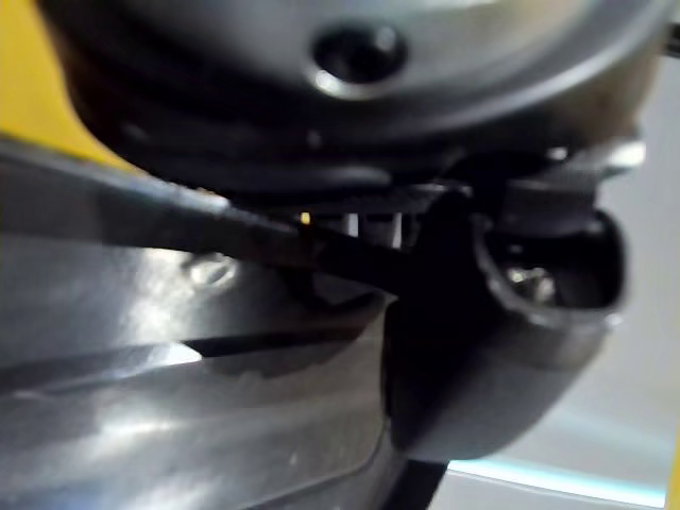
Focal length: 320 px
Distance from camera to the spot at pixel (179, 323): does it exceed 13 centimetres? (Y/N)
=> N.
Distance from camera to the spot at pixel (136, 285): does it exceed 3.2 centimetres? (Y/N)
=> Y.
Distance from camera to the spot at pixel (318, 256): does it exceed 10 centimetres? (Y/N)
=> N.
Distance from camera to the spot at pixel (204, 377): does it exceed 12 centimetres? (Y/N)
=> N.
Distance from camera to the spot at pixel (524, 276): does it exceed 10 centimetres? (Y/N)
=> N.
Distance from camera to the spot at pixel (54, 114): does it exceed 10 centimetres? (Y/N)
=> Y.
